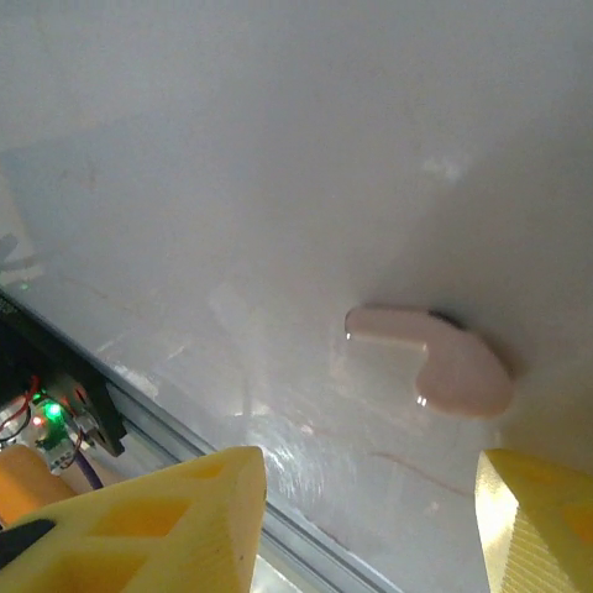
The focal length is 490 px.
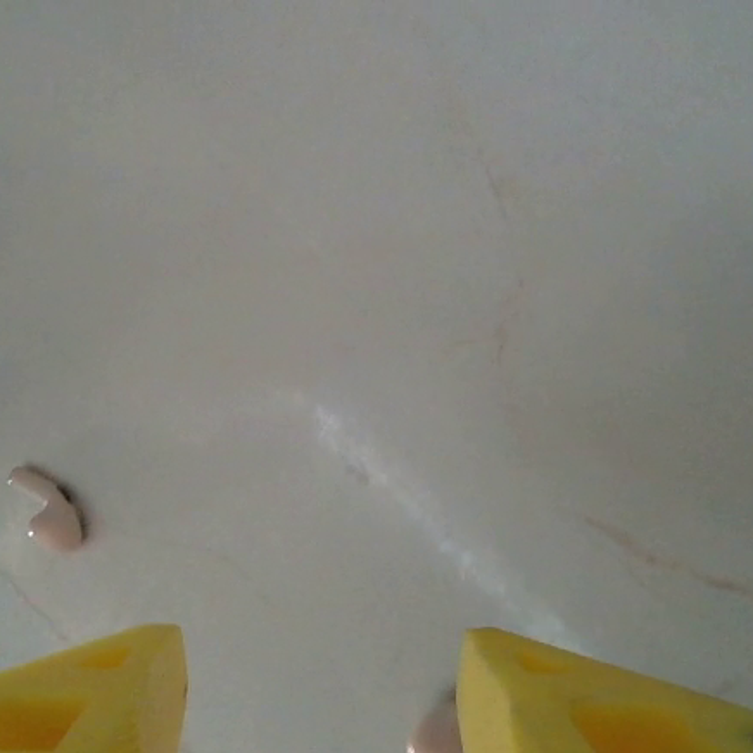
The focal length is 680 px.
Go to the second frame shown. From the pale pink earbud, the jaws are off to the right as seen in the photo.
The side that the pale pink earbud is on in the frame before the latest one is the right.
